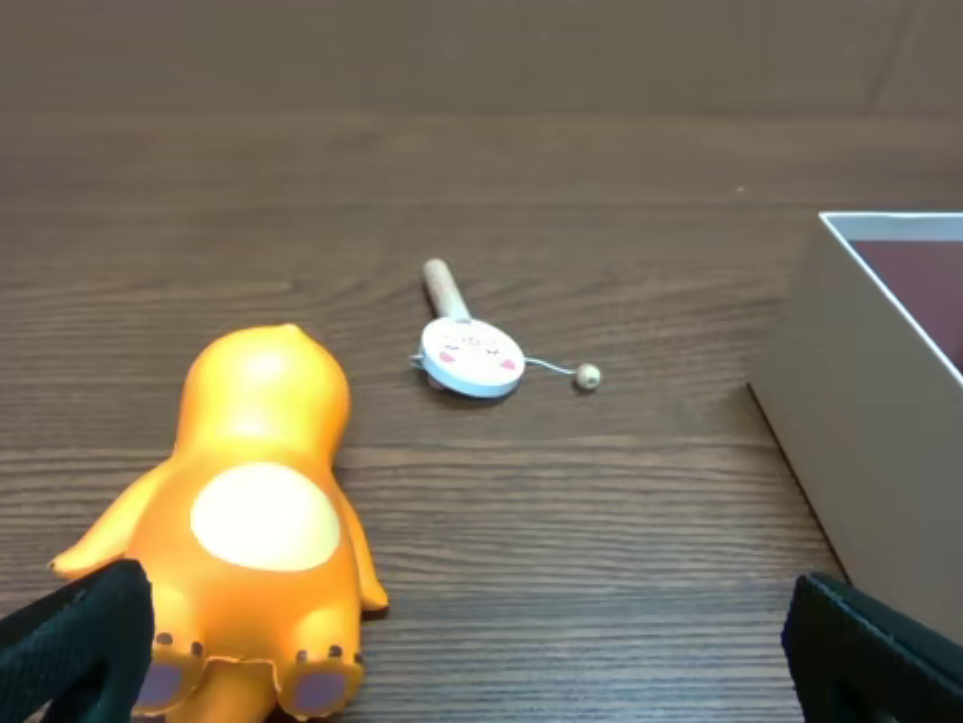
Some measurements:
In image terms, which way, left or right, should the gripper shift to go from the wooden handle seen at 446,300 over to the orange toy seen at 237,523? left
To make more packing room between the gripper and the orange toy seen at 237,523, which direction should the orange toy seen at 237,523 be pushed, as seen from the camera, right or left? left
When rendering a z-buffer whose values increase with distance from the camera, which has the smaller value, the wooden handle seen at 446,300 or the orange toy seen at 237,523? the orange toy
